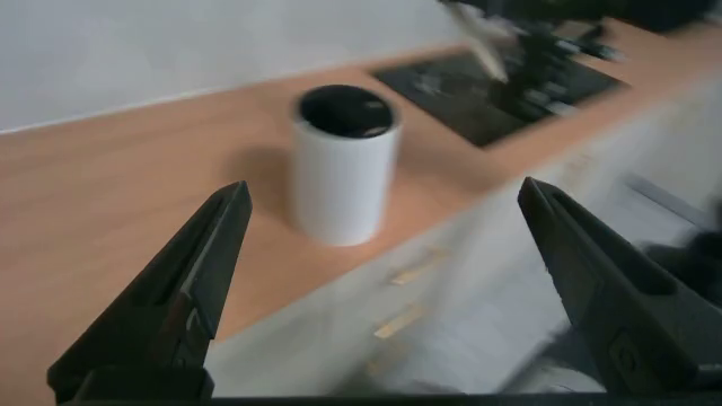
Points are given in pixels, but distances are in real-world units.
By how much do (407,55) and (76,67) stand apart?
826mm

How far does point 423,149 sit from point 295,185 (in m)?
0.382

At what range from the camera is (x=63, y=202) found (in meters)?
0.549

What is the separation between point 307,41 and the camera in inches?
36.37

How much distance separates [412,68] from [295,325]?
804 mm

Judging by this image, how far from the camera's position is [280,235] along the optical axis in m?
0.560

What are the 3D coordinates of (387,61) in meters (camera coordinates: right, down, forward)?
(0.080, -0.427, 1.069)

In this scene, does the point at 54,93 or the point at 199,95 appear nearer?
the point at 54,93

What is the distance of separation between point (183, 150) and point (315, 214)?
13.12 inches

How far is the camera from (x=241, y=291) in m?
0.480

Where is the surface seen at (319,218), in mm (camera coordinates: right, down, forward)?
(-54, 13, 498)

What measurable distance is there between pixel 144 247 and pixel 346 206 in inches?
11.45

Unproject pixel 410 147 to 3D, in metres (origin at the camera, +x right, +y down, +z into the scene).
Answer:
(0.105, -0.129, 0.776)

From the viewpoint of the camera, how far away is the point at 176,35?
72.3 cm

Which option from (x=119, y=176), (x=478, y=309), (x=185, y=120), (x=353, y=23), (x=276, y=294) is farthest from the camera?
(x=478, y=309)

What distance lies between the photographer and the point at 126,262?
494 millimetres

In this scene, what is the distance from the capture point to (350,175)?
0.446 metres

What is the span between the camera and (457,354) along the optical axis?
4.255ft

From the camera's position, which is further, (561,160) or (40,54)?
(561,160)

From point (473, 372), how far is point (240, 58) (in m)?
1.199

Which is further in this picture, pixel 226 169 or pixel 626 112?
pixel 626 112

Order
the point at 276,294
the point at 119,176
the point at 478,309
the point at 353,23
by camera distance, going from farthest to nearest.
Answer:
the point at 478,309, the point at 353,23, the point at 119,176, the point at 276,294

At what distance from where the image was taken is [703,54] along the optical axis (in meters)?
1.335
